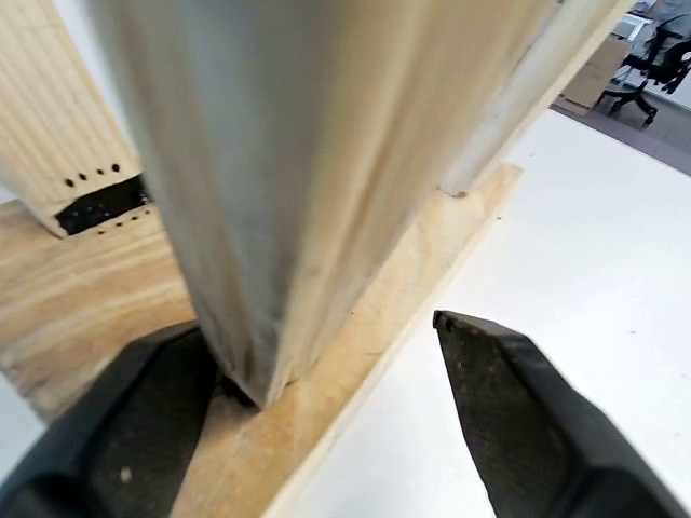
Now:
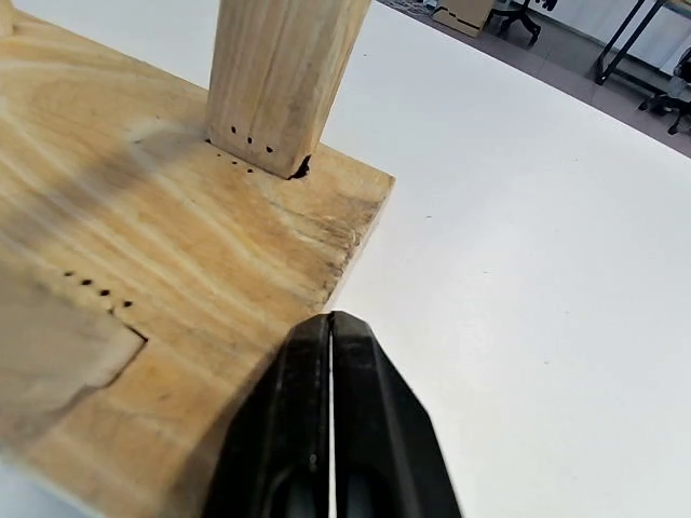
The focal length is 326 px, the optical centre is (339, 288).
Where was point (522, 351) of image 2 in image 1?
out of view
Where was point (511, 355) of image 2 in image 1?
out of view
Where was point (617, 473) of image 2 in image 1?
out of view
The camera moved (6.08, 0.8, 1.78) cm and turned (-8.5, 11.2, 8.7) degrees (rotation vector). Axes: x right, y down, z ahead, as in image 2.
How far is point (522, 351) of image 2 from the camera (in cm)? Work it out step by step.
In image 1: out of view, so can't triangulate
Estimated depth ≈ 13.7 cm
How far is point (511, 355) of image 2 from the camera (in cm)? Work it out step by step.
In image 1: out of view, so can't triangulate
Estimated depth ≈ 13.5 cm
